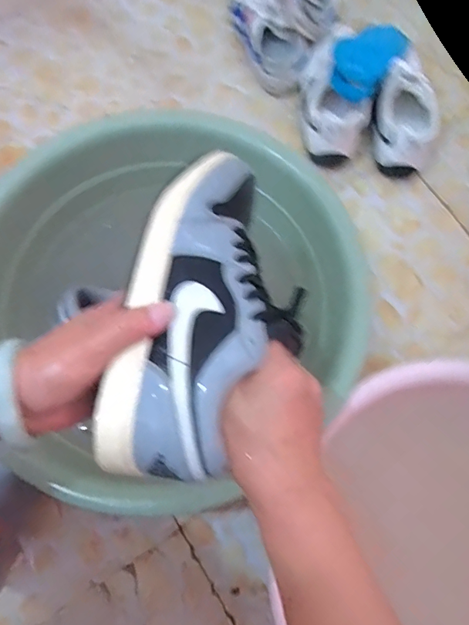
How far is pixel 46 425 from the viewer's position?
0.311m

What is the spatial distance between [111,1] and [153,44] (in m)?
0.104

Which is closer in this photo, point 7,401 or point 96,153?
point 7,401

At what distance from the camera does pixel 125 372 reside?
295mm

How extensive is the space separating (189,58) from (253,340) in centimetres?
65.7

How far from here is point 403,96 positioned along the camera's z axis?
0.659m

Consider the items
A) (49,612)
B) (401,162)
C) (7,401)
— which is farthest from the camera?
(401,162)

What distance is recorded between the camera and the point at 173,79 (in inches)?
30.04

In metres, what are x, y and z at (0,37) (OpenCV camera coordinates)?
(-0.399, -0.469, 0.766)

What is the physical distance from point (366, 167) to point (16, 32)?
0.642 m

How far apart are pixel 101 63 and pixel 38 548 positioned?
0.740 m

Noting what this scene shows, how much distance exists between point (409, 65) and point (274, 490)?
2.155 feet

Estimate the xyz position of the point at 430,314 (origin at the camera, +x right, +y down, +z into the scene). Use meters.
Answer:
(0.278, 0.003, 0.640)

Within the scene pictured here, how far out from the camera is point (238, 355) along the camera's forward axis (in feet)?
0.968

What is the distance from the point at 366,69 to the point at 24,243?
0.514m

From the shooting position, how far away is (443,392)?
484 mm

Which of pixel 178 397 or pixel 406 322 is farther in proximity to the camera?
pixel 406 322

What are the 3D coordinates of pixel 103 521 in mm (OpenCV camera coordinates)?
(-165, 265, 568)

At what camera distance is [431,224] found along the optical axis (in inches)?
26.85

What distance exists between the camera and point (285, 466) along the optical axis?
0.901 ft

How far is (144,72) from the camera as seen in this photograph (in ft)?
2.509

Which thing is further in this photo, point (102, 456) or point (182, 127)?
point (182, 127)

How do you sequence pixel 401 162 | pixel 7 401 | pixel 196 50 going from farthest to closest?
1. pixel 196 50
2. pixel 401 162
3. pixel 7 401
